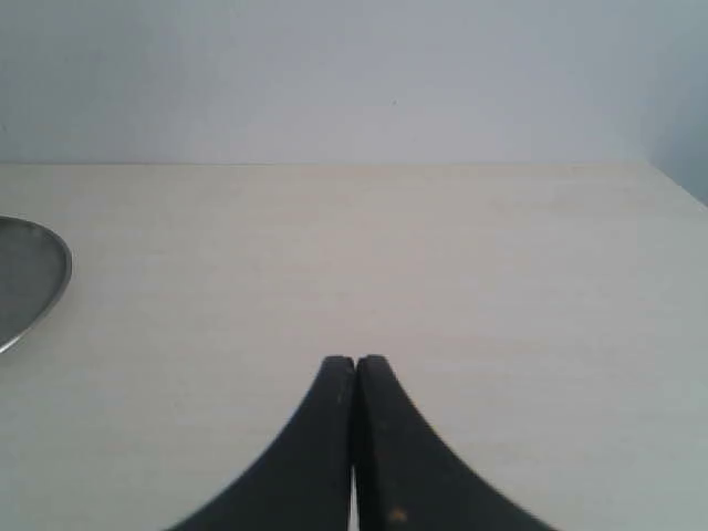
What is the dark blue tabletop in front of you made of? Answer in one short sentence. The tabletop is pale beige, not dark blue, and I can't be sure of its material.
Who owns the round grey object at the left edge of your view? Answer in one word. Unknown
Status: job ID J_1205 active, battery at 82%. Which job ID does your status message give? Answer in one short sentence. The job ID is J_1205.
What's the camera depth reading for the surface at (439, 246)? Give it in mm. Roughly 511 millimeters.
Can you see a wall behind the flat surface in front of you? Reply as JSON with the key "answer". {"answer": "yes"}
